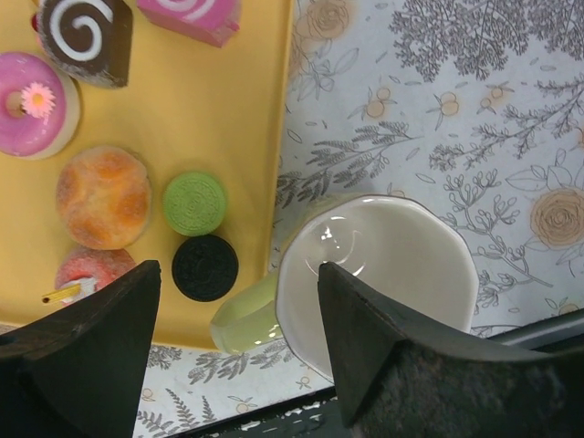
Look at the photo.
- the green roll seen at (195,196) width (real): 4.3 centimetres.
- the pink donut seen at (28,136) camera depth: 24.8 centimetres.
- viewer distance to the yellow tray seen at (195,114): 26.8 centimetres.
